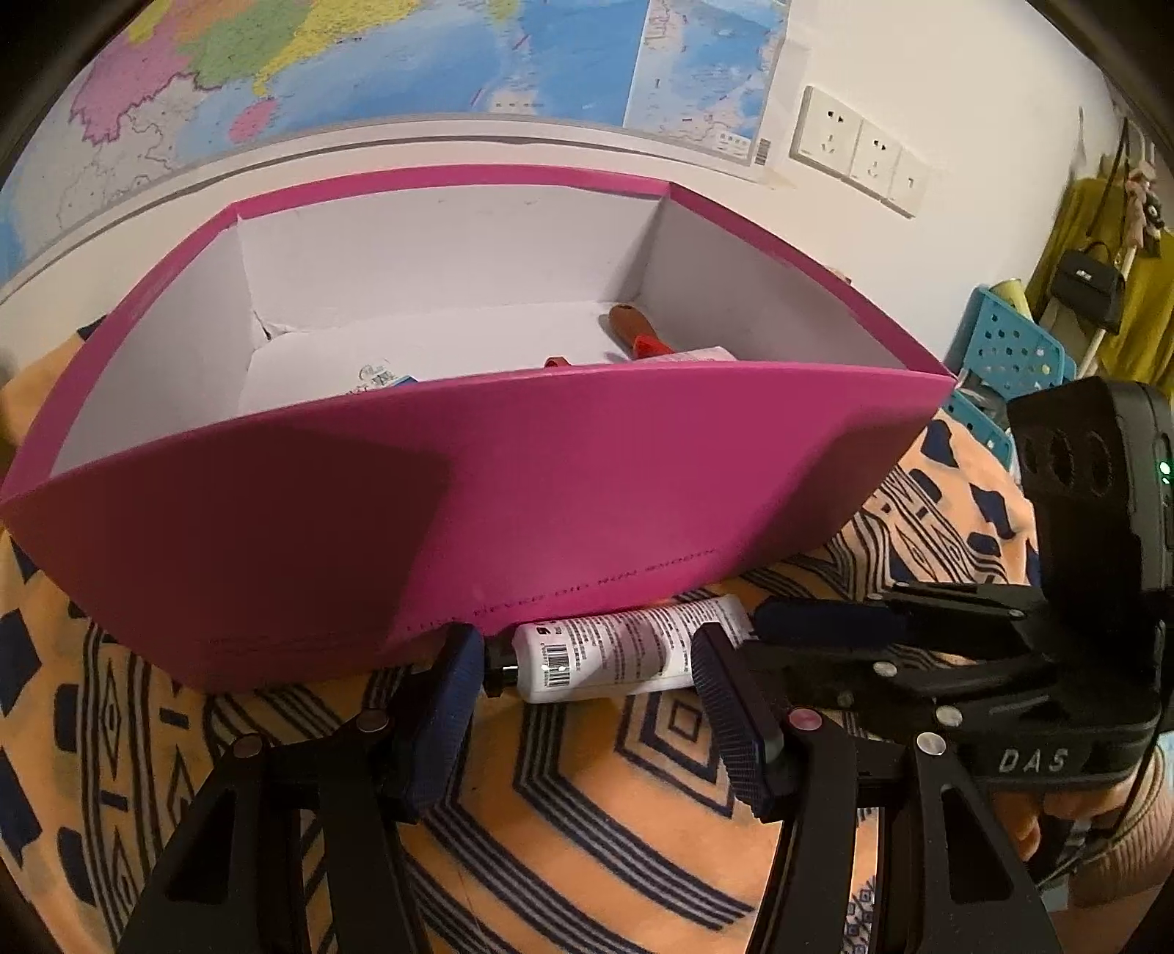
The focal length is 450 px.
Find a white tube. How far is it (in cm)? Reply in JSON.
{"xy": [624, 649], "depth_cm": 13.0}
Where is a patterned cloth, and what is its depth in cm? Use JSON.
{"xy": [587, 807], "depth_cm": 11.5}
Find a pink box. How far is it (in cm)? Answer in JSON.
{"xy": [513, 500], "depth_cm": 8.8}
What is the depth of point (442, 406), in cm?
6.4
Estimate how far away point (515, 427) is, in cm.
7.3
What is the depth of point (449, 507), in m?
0.08
